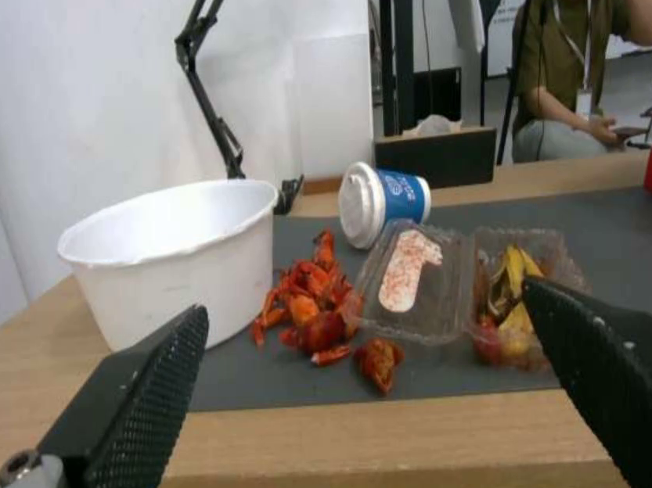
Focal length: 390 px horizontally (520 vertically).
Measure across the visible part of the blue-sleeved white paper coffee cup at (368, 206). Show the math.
Physical size ≈ 12.3 cm
Edge pixels: (338, 199), (423, 221)
Size in the image = √((423 − 338)² + (221 − 199)²) = 88 px
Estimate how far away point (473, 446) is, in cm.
25.1
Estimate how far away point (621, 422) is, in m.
0.082
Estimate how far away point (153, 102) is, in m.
0.823
